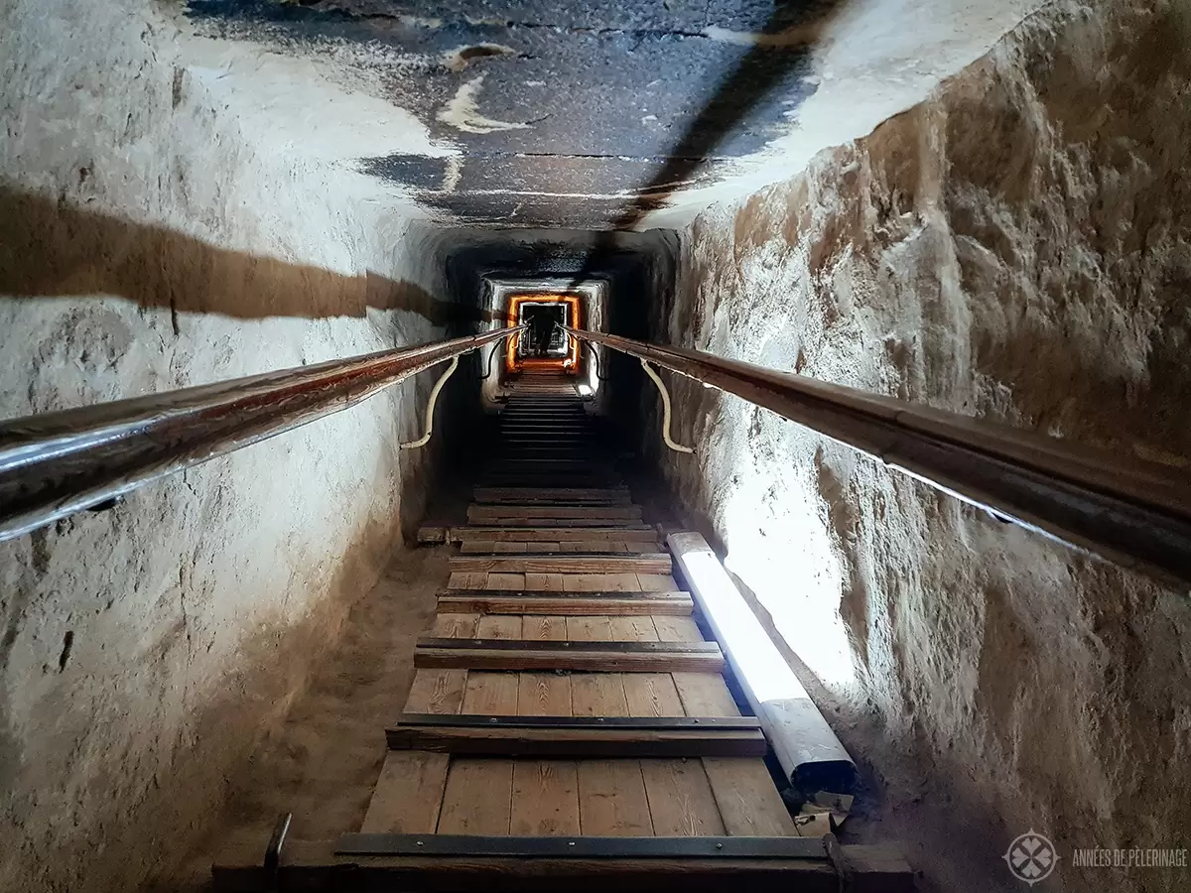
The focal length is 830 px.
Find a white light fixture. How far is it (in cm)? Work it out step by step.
Pixel: (763, 675)
Edges: (678, 535), (838, 792)
Apparent size = √((838 − 678)² + (792 − 535)²) = 303 px
Real size ≈ 59.8 cm
Depth = focal length × real size ÷ apparent size = 830 × 59.8 ÷ 303 = 163.8 cm
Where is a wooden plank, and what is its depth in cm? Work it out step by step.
Pixel: (579, 742)
Edges: (386, 734), (764, 745)
Apparent size = √((764 − 386)² + (745 − 734)²) = 378 px
Real size ≈ 69.8 cm
Depth = focal length × real size ÷ apparent size = 830 × 69.8 ÷ 378 = 153.3 cm
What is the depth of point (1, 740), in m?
0.976
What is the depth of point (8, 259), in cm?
98.5
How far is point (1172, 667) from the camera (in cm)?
91.5
